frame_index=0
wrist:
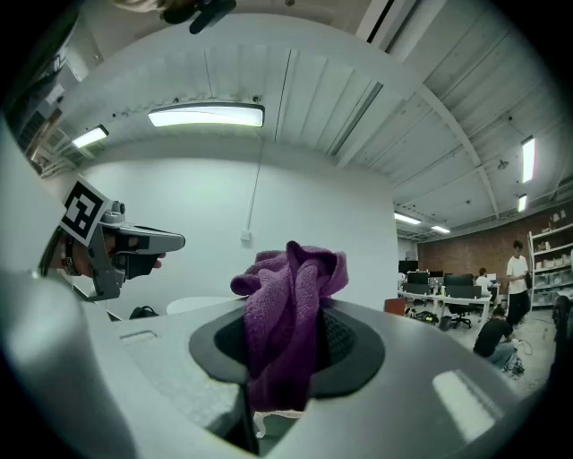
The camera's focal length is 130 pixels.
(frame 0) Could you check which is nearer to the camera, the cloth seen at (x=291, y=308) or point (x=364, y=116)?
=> the cloth seen at (x=291, y=308)
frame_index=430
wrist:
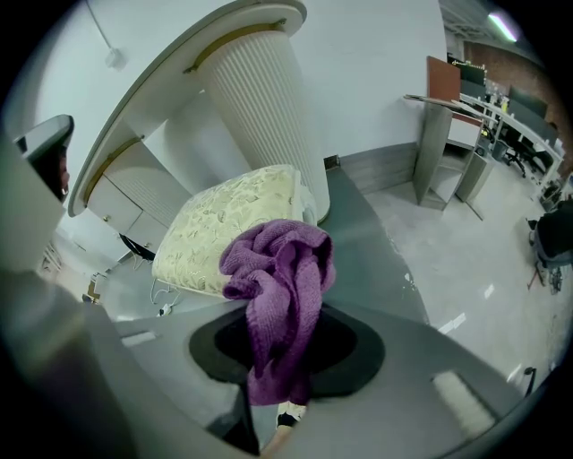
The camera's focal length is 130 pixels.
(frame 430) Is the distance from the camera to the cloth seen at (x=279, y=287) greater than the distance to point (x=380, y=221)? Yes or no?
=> no
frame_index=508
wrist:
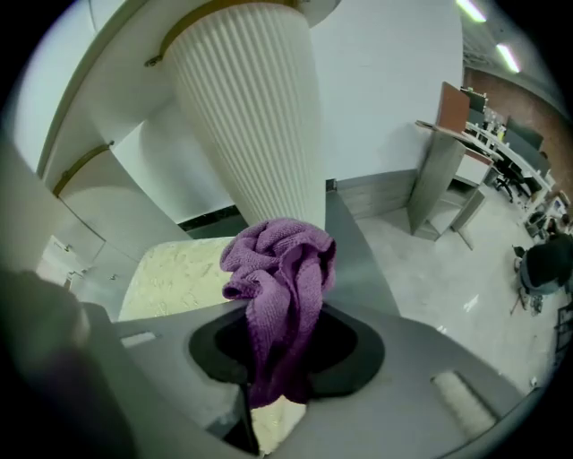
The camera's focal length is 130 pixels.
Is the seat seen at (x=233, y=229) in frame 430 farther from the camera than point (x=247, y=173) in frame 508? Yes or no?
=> no
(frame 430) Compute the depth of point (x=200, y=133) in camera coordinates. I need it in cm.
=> roughly 58 cm
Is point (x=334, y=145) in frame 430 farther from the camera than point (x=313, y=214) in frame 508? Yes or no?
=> yes
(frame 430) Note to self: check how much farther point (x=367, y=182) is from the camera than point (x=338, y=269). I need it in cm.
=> roughly 42 cm
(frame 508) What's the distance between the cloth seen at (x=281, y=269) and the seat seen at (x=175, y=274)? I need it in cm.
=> roughly 17 cm
